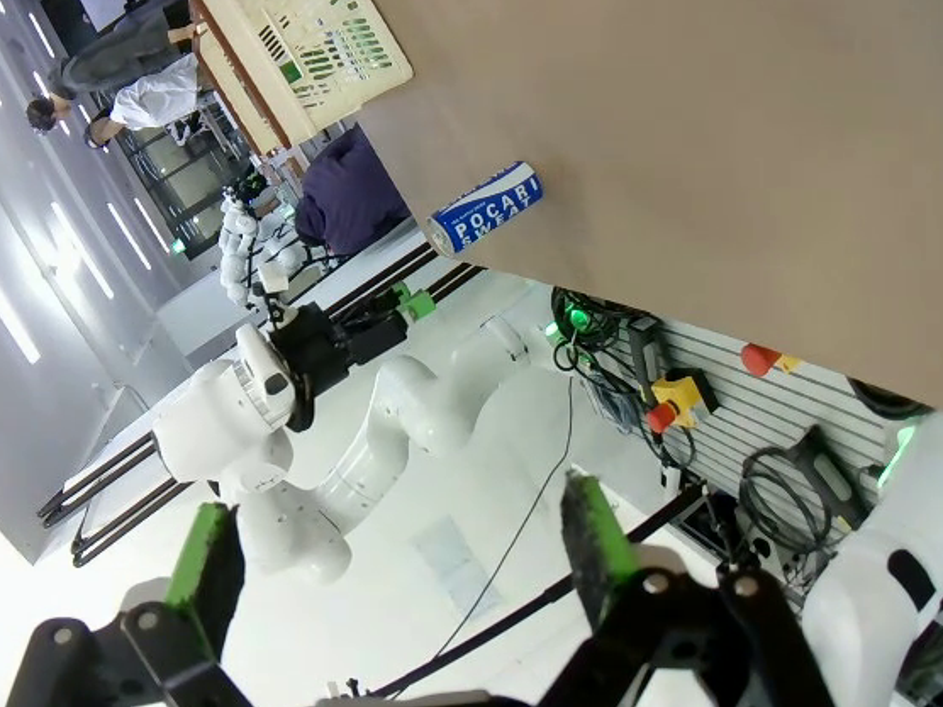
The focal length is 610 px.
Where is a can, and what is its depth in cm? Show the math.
Position in the image: (487, 209)
Edges: (473, 190), (498, 228)
Size in the image = sqrt((498 - 473)^2 + (228 - 190)^2) = 45 px
Real size ≈ 5.1 cm
Distance = focal length * real size / size in the image = 610 * 5.1 / 45 = 69.1 cm
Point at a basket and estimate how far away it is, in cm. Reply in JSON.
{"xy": [304, 27], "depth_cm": 72.2}
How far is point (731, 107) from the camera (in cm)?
35.6
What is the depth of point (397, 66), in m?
0.77
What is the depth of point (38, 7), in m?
6.57
